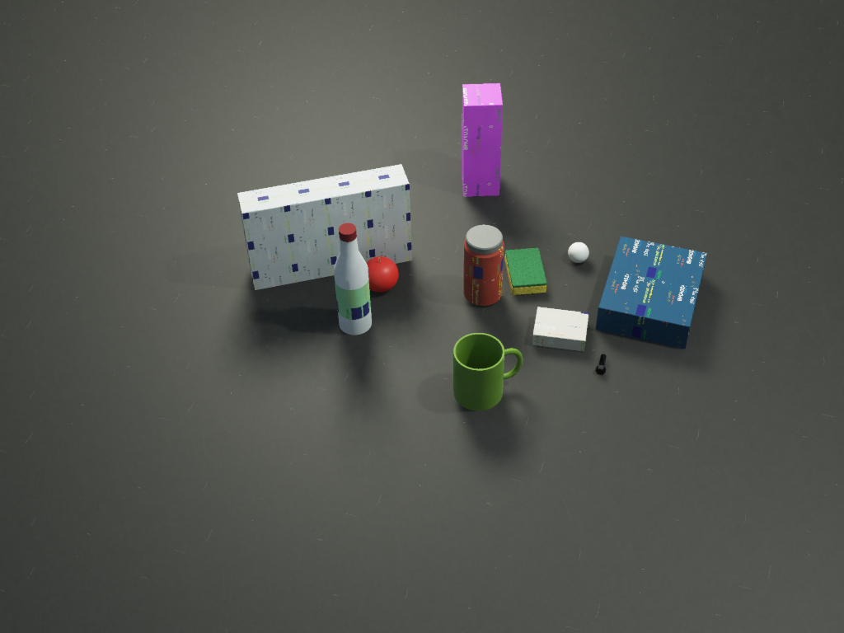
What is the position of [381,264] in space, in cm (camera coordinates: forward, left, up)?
(217.4, 7.6, 9.5)

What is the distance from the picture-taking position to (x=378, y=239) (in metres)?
2.210

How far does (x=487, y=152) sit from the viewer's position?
232.0 cm

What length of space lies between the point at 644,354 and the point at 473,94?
0.604 m

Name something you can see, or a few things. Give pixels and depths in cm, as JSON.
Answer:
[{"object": "jar", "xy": [483, 264], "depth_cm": 209.9}, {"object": "ball", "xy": [578, 252], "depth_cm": 222.9}]

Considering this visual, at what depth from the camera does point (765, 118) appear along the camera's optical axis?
8.423 ft

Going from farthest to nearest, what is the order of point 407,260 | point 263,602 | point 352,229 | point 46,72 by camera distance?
point 46,72
point 407,260
point 352,229
point 263,602

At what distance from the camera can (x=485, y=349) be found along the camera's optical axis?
2.014 m

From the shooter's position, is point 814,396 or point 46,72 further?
point 46,72

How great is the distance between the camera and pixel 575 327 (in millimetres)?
2099

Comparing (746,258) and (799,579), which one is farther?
(746,258)

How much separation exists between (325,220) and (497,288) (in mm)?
338

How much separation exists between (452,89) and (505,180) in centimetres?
34.5

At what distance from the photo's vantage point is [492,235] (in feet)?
6.888

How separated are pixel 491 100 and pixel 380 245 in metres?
0.351

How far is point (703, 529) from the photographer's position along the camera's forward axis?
1.831 meters

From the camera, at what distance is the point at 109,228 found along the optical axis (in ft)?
7.722

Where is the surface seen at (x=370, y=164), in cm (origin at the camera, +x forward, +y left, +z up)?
(248.1, 10.9, 32.2)
